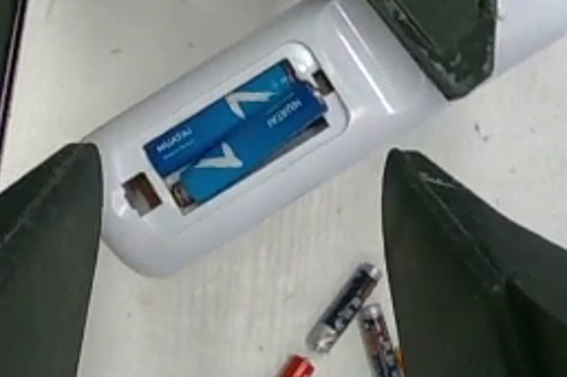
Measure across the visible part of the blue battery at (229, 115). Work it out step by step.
Actual size ≈ 4.2 cm
Opposite edges: (153, 162), (292, 77)
Size in pixels = √((292 − 153)² + (162 − 77)²) = 163 px
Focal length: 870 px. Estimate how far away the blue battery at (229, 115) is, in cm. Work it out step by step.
Distance from the camera = focal length × actual size ÷ size in pixels = 870 × 4.2 ÷ 163 = 22.4 cm
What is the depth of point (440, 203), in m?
0.12
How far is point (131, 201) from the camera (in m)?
0.22
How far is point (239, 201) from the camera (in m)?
0.23
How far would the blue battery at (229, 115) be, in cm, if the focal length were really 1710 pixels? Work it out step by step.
Distance from the camera = focal length × actual size ÷ size in pixels = 1710 × 4.2 ÷ 163 = 44.1 cm
